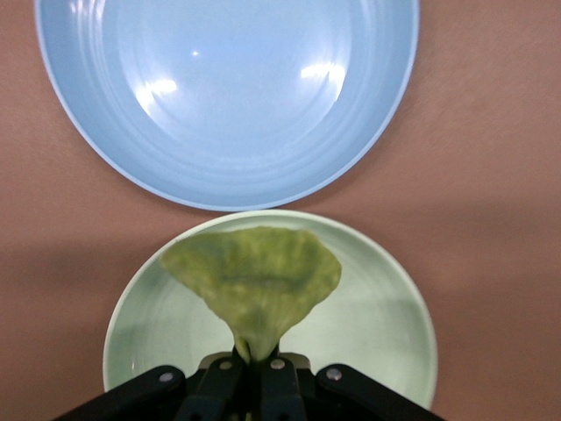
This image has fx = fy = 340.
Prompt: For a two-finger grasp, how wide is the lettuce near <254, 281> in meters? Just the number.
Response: 0.055

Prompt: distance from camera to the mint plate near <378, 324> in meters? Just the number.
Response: 0.215

